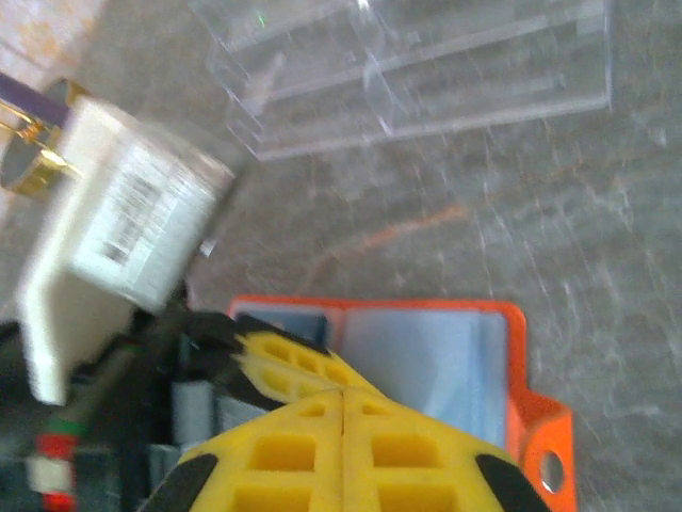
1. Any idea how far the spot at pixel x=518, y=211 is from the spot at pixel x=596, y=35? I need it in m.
Approximately 0.084m
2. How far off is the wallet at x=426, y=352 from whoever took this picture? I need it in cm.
Approximately 15.9cm
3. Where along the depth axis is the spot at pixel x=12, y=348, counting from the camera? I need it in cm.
Approximately 12.4cm
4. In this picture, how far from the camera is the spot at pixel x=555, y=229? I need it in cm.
Approximately 16.0cm
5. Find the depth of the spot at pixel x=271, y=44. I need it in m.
Approximately 0.250m
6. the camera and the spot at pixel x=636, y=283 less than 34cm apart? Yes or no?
Yes
